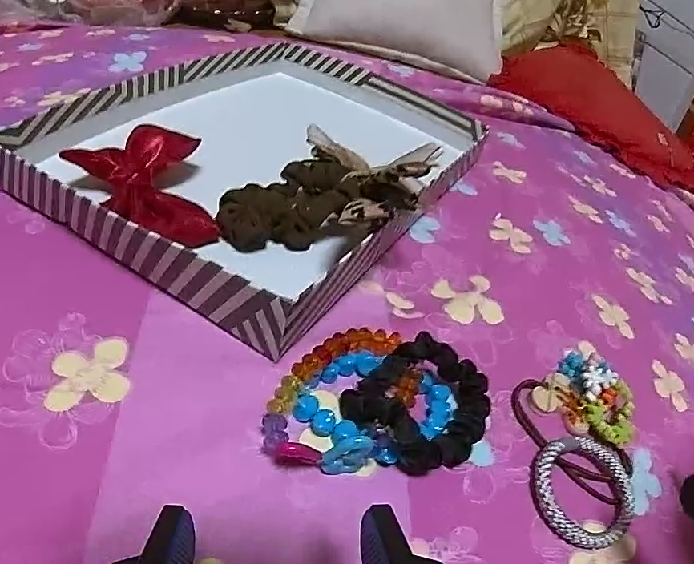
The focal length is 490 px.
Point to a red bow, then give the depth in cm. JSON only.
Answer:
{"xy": [143, 183], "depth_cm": 25.3}

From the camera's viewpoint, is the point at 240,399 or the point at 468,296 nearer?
the point at 240,399

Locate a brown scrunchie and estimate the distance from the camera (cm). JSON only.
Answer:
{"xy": [304, 215], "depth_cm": 25.9}

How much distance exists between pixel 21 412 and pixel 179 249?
3.62 inches

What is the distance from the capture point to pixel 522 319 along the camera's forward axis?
11.07 inches

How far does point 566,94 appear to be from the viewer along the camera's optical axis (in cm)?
74.5

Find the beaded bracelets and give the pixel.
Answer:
[328, 407]

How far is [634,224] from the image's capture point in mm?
482

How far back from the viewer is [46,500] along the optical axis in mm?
134

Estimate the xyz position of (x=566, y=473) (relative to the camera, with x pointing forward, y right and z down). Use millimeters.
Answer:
(203, 106, 83)

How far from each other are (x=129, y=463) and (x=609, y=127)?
32.31 inches

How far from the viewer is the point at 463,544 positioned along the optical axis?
0.541ft

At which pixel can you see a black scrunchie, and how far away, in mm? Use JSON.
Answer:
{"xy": [440, 399], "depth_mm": 206}

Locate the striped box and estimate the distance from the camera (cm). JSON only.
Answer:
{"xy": [199, 287], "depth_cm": 20.2}

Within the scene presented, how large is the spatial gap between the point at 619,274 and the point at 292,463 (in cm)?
33.4

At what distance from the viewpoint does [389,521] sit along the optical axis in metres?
0.102

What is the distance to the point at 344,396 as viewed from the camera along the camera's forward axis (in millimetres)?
192

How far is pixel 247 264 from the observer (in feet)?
0.816

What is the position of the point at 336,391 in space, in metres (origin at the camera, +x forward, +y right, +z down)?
(0.204, -0.004, 0.046)

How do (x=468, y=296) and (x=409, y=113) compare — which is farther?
(x=409, y=113)

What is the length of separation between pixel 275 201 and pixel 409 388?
0.405 ft

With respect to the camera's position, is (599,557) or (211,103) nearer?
(599,557)
